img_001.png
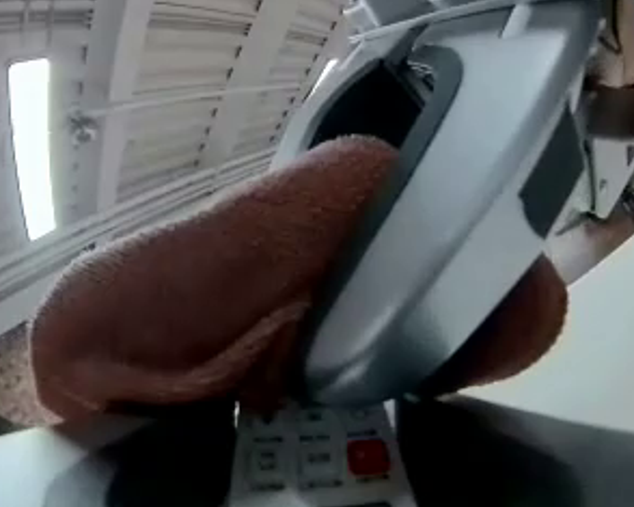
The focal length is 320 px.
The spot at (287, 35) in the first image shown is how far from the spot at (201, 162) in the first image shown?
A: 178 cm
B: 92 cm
A
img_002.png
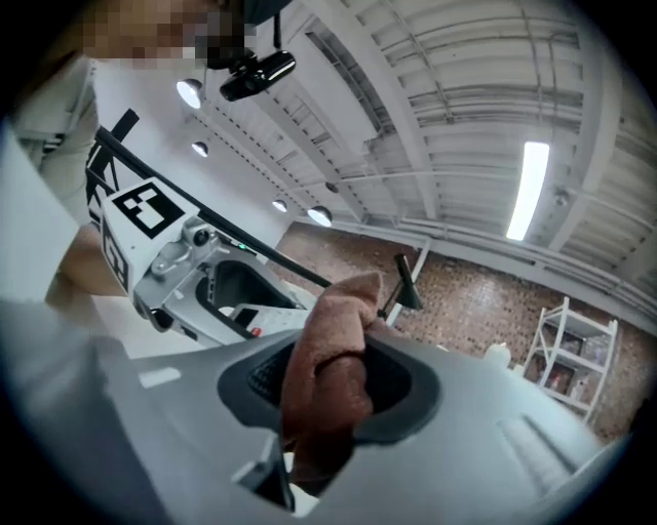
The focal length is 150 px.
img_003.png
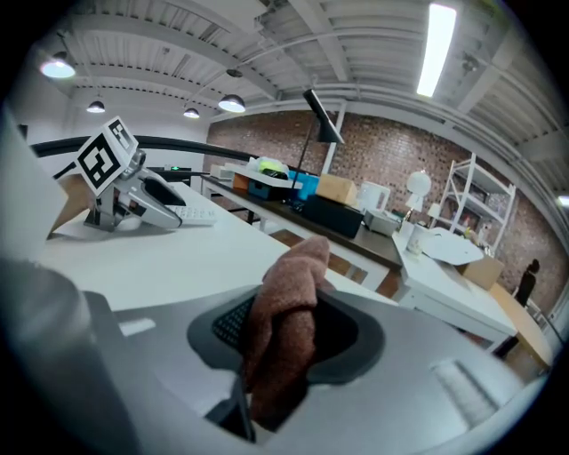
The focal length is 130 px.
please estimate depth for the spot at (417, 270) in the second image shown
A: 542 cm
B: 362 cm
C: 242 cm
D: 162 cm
C
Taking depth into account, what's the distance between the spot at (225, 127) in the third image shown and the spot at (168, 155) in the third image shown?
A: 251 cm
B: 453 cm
A
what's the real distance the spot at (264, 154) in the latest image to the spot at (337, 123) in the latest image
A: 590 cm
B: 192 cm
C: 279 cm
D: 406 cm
B
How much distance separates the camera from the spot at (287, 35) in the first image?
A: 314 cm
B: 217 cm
A
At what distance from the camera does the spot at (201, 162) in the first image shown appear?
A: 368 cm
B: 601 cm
A
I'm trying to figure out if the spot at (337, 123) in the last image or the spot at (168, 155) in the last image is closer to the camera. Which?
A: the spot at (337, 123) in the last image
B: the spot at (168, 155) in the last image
A
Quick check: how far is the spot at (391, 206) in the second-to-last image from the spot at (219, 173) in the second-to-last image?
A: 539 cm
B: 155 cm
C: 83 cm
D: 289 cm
A
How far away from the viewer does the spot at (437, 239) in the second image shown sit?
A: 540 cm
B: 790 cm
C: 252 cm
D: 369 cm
C
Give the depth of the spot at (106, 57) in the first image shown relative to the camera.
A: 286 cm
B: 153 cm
B
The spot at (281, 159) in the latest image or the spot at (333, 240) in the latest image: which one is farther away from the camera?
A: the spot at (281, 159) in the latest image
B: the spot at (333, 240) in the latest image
A
